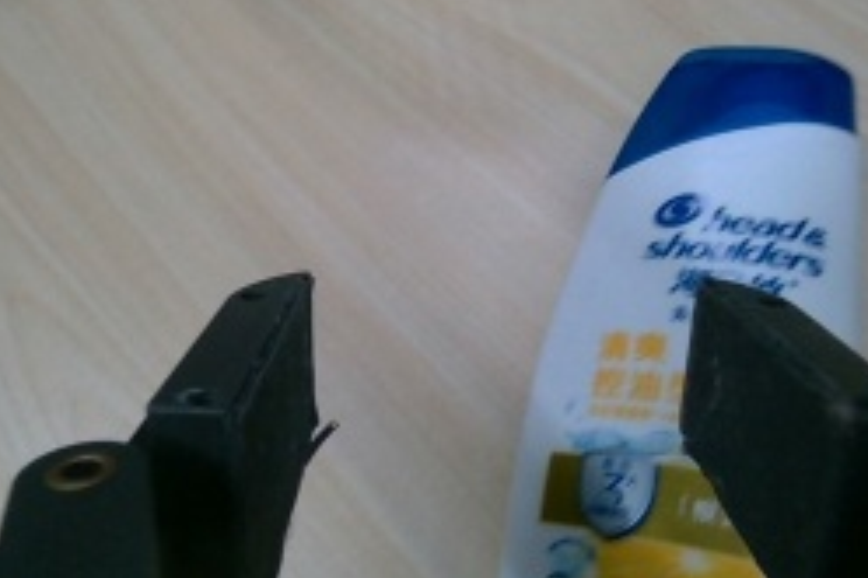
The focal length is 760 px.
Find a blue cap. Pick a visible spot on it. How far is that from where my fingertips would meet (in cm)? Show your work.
Where the fingertips would meet: at (486, 317), depth ≈ 11.2 cm
Blue cap: at (729, 89), depth ≈ 16.6 cm
Ahead = object depth − fingertip depth = 16.6 − 11.2 = 5.4 cm
Right of the fingertips ≈ 5.7 cm
Down from the fingertips ≈ -4.7 cm
Straight-line distance = √(ahead² + right² + down²) = √(5.4² + 5.7² + (-4.7)²) = 9.2 cm
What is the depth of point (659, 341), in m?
0.143
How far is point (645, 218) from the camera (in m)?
0.156
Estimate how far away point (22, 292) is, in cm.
20.7
